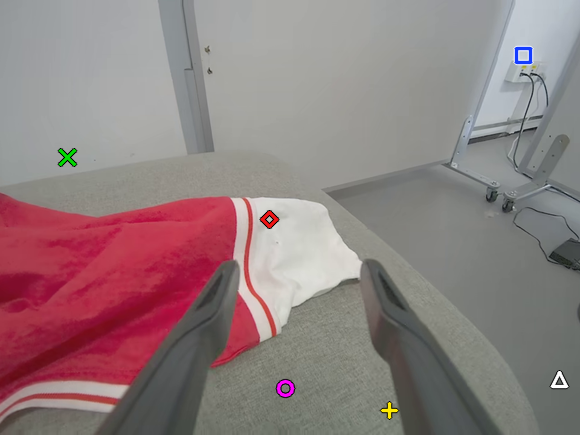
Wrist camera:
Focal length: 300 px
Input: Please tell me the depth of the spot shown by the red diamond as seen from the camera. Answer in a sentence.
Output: Measured from the camera, the spot shown by the red diamond is 254 millimeters away.
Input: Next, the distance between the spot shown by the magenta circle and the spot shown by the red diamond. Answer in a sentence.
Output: The actual distance between the spot shown by the magenta circle and the spot shown by the red diamond is close to 126 millimeters.
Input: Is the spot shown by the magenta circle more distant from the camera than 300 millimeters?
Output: No
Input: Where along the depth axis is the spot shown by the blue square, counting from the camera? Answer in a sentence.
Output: The distance from the camera to the spot shown by the blue square is 1305 millimeters.
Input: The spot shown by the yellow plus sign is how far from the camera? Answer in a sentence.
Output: Looking through the camera, the spot shown by the yellow plus sign is about 179 millimeters away.
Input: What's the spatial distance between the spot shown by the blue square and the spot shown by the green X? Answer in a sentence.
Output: The distance of the spot shown by the blue square from the spot shown by the green X is about 1759 millimeters.
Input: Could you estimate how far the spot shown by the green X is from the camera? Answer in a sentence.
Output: From the lens, the spot shown by the green X is about 513 millimeters away.
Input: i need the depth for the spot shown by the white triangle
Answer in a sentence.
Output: Along the camera's viewing axis, the spot shown by the white triangle is 577 millimeters out.
